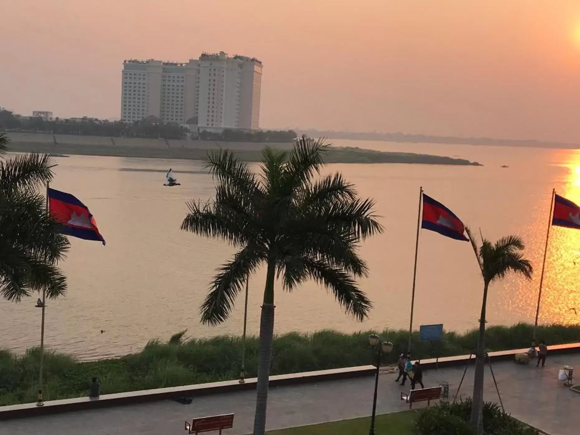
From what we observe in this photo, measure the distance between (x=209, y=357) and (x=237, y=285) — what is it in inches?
451

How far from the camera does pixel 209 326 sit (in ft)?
97.8

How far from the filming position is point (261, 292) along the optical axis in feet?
123

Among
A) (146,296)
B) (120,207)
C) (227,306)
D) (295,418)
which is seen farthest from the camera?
(120,207)

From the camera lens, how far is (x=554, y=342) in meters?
29.5

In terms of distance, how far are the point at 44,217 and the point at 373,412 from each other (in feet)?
28.0

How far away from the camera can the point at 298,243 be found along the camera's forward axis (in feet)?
42.0

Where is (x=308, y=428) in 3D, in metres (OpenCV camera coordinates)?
(0.43, 5.09, 16.19)

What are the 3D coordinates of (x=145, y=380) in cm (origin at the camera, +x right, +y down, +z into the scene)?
(-453, 510, 2046)

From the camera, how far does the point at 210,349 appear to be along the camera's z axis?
942 inches

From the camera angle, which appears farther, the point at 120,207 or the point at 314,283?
the point at 120,207

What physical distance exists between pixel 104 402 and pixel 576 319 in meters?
28.7

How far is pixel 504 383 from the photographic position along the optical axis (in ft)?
69.3

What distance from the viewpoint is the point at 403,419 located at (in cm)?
1738

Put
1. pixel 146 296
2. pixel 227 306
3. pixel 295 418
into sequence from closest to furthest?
pixel 227 306 → pixel 295 418 → pixel 146 296

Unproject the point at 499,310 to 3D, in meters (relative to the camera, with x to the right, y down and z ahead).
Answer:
(11.31, 5.04, 37.31)

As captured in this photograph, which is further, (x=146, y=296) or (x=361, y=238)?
(x=146, y=296)

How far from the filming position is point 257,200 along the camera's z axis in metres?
13.0

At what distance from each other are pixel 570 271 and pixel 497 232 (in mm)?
15585

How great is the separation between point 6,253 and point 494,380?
1417cm

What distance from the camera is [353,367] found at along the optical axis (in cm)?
2261

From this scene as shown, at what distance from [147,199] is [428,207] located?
6064 centimetres

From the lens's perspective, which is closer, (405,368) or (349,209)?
(349,209)
